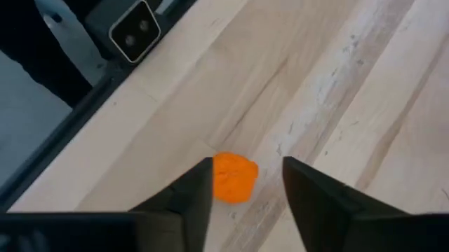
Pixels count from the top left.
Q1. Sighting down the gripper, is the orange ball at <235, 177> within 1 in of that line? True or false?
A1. false

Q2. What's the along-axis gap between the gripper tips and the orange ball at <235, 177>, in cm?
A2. 4.7 cm

